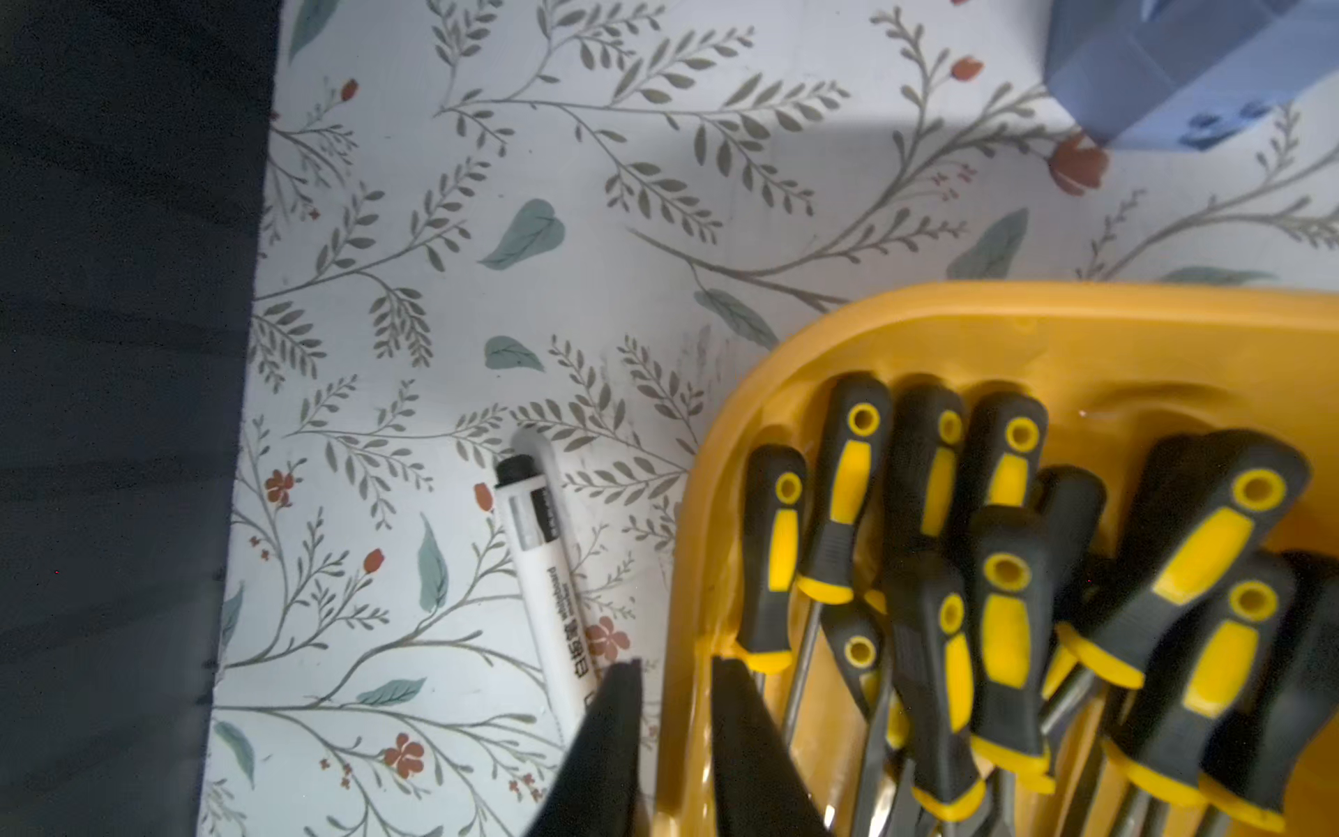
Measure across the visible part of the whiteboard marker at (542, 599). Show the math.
Actual size ≈ 1.6 cm
Edges: (524, 604), (575, 591)
Size in the image = sqrt((575 - 524)^2 + (604 - 591)^2) = 53 px
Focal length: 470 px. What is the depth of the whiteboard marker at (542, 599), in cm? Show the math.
Depth = focal length * actual size / size in the image = 470 * 1.6 / 53 = 14.2 cm
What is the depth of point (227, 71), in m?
0.17
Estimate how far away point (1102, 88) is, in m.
0.13
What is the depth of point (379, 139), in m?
0.17
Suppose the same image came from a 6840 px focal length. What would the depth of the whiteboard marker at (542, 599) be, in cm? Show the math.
Depth = focal length * actual size / size in the image = 6840 * 1.6 / 53 = 206.5 cm
